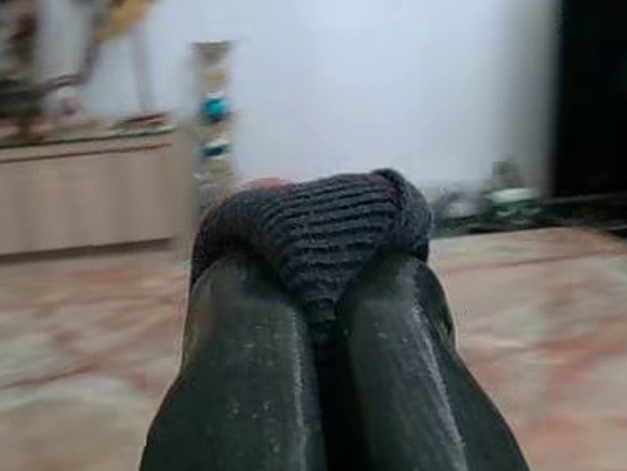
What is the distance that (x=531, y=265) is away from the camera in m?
0.87

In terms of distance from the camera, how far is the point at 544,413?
1.620 feet

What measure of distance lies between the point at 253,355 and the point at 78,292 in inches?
33.98

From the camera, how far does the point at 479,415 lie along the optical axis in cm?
6.5

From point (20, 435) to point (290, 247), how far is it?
511mm

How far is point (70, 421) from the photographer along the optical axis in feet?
1.73

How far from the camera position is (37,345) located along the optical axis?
70.3cm

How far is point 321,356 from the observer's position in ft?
0.24

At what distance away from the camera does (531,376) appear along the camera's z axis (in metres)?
0.55

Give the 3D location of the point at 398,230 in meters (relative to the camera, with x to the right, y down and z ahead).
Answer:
(0.010, -0.001, 0.083)

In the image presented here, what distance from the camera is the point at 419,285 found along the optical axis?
0.259 feet

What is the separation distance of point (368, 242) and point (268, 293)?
0.01 m

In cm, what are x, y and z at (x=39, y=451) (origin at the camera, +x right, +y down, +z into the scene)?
(-20.4, 16.1, 48.7)

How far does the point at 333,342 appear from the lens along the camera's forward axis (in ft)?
0.24

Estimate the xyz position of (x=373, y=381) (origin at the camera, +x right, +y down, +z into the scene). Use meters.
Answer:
(0.006, 0.014, 0.065)
